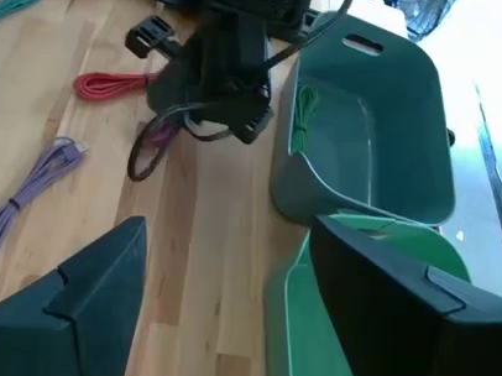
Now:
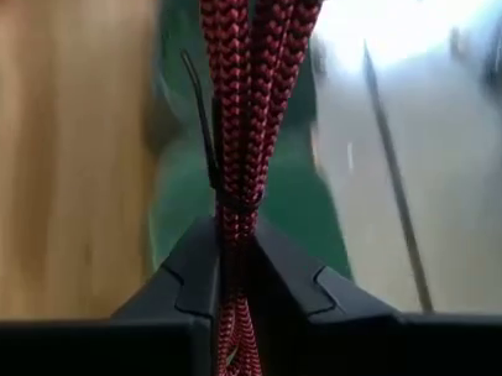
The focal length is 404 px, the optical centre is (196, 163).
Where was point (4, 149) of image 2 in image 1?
[157, 205]
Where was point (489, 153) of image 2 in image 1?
out of view
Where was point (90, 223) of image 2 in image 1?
[223, 283]
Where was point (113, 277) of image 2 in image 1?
[239, 340]
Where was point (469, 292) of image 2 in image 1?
out of view
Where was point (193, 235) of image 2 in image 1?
on the gripper
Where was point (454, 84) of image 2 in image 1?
out of view
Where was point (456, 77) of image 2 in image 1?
out of view
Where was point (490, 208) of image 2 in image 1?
out of view
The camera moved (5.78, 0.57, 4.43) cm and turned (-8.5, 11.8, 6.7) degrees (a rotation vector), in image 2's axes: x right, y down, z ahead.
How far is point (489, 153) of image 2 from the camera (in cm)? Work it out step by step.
Match in image 1: out of view, so can't triangulate
Estimated depth ≈ 231.2 cm
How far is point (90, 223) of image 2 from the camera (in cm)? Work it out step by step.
Match in image 1: (223, 283)
Lens distortion: small
Corrected for the turn = (223, 283) rotated by (8.5, -11.8, -6.7) degrees = (150, 221)
Parallax in x = 150 - 90 = 60 px
Pixels from centre = 150 - 196 = -46 px
Depth = (focal length × move right - pixels from centre × move ahead) / parallax = (404 × 5.78 - (-46) × 4.43) / 60 = (2335.12 - (-203.78)) / 60 = 2538.9 / 60 = 42.3 cm
